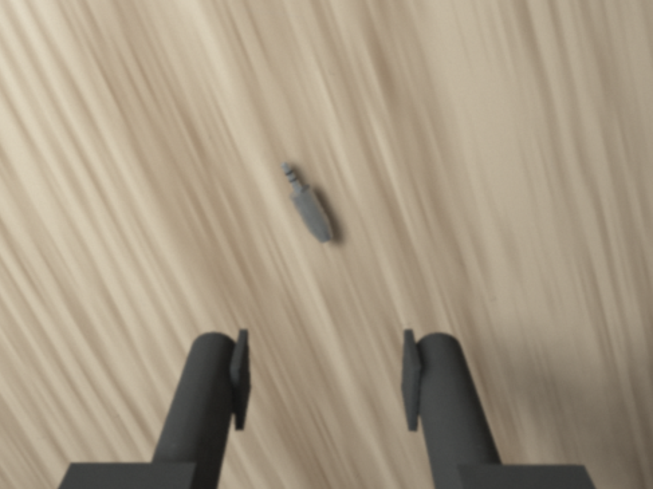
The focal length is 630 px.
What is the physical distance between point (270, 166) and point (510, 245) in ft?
0.365

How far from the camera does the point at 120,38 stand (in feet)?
0.787

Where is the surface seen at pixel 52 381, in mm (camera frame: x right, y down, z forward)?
(-131, 65, 306)

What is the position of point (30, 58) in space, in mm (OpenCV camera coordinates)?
(-117, -74, 243)

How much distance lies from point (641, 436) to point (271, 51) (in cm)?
26.1

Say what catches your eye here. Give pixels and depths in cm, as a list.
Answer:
- plug (309, 206): 26.0 cm

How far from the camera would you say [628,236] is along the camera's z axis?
27.9 cm

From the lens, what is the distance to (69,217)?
0.890ft

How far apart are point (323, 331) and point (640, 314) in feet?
0.479

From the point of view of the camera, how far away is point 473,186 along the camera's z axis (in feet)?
0.880

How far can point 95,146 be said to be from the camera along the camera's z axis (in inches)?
10.16

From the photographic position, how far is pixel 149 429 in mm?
319

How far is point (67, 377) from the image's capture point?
1.002 ft

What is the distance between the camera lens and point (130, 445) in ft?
1.060
